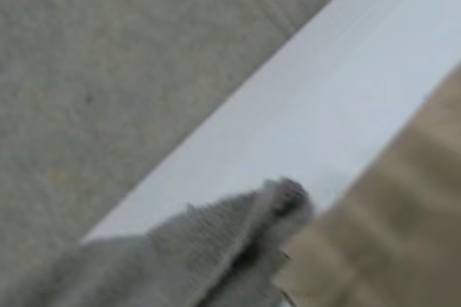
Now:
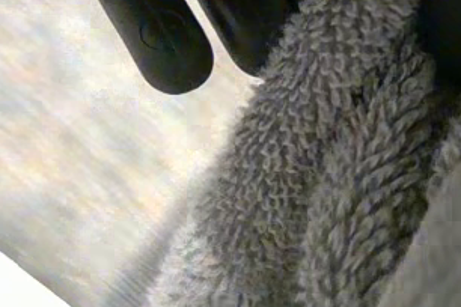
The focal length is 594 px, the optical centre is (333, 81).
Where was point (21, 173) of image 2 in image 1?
out of view
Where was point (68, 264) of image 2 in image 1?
out of view
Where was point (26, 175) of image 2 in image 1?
out of view
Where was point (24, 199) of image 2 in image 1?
out of view
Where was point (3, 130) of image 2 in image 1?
out of view
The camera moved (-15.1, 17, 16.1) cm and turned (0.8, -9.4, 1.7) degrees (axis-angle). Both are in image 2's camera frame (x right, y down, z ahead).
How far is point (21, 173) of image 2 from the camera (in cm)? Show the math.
Match in image 1: out of view, so can't triangulate
Depth ≈ 42.5 cm
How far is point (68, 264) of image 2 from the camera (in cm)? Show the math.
Match in image 1: out of view, so can't triangulate
Depth ≈ 43.9 cm
